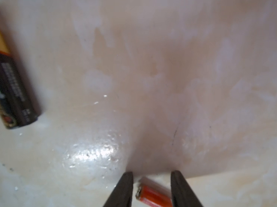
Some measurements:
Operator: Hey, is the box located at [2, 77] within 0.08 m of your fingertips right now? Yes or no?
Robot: No.
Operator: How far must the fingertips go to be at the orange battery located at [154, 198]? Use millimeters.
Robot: About 14 mm.
